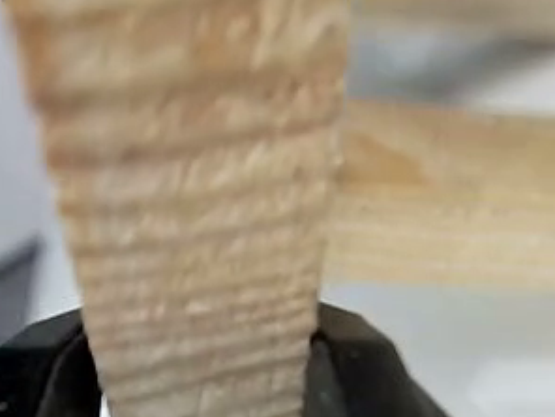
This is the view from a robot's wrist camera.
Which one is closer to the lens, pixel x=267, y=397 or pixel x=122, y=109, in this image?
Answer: Pixel x=122, y=109
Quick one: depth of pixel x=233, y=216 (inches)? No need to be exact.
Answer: Approximately 3 inches
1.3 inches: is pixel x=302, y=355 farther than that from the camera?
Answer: Yes
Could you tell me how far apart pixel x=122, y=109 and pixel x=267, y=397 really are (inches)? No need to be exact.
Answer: Approximately 2 inches
